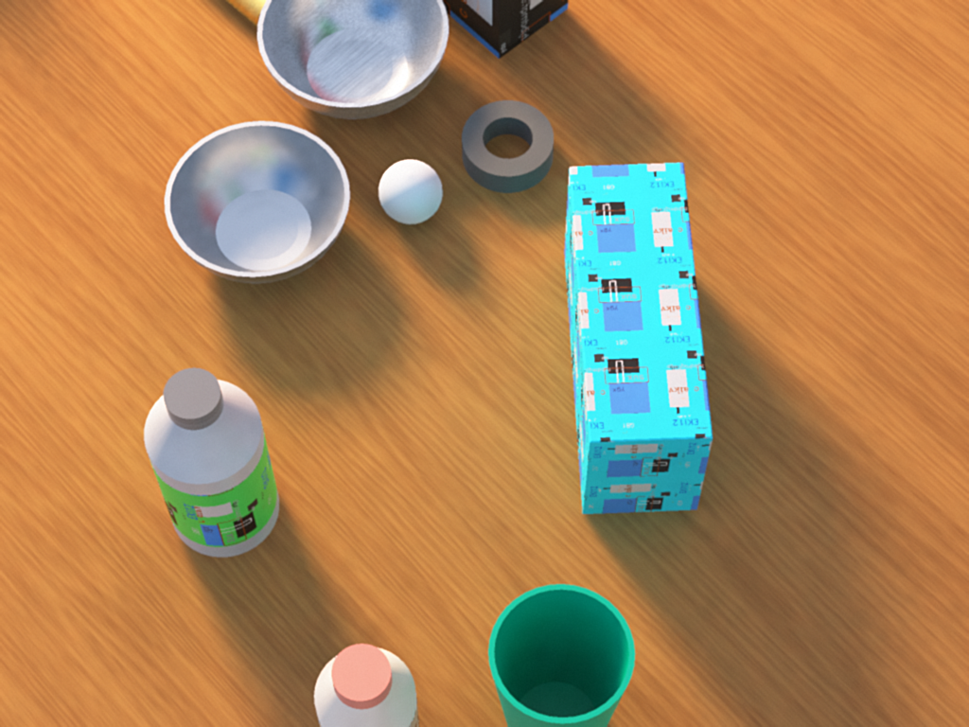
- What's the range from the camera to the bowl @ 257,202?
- Roughly 1.25 metres.
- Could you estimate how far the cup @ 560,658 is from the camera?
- Depth: 1.07 metres.
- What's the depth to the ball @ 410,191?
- Depth: 1.22 metres.
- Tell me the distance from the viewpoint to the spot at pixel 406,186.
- Maybe 1.22 metres.
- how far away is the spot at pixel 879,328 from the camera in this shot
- Close to 1.21 metres.
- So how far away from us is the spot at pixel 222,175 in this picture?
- 1.25 metres, roughly.
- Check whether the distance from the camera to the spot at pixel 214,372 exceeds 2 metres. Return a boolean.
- false
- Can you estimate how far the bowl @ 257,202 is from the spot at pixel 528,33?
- Close to 0.22 metres.
